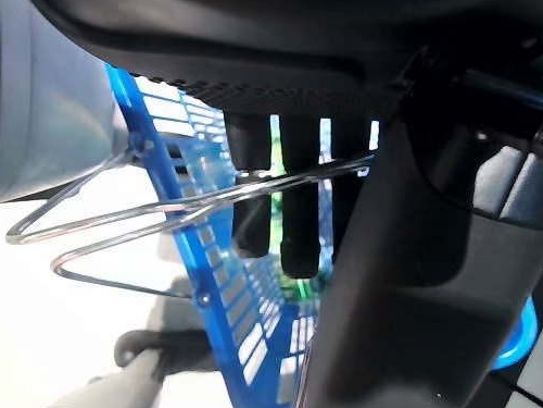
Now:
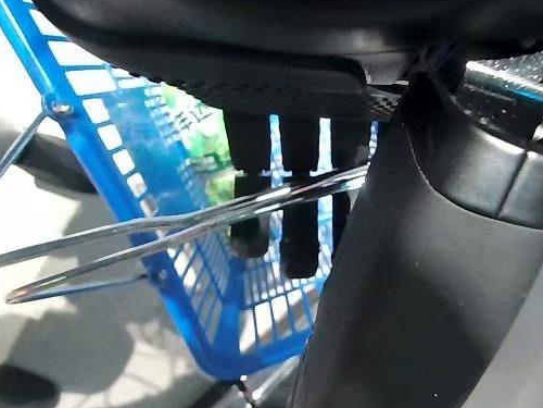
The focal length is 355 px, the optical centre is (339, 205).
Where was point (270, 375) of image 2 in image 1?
hidden
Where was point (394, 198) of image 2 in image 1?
on the gripper
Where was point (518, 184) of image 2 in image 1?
moved
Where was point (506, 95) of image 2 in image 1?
moved
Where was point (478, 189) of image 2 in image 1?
moved
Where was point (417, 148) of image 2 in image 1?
on the gripper
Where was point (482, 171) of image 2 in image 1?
moved
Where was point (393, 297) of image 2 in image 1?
on the gripper
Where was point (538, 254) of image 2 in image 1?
on the gripper
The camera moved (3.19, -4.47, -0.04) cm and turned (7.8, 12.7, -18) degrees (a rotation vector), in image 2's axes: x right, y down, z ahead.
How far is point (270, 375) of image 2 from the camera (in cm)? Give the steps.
Match in image 1: hidden, so can't triangulate
Depth ≈ 55.4 cm
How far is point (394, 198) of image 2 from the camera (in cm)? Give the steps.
Match in image 1: it moves with the camera, so can't triangulate
Depth ≈ 7.2 cm
